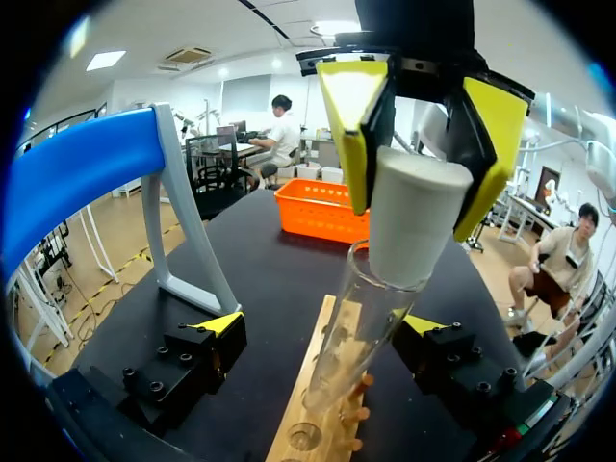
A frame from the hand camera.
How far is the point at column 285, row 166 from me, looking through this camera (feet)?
about 7.8 feet
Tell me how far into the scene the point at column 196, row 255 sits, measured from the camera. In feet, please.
about 0.6 feet
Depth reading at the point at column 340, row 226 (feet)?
about 1.4 feet
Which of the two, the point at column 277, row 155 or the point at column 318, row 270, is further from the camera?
the point at column 277, row 155
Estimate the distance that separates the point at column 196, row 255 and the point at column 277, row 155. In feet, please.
about 7.6 feet
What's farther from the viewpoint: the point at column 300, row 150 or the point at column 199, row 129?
the point at column 300, row 150
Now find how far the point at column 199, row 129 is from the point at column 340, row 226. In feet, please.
about 8.7 feet
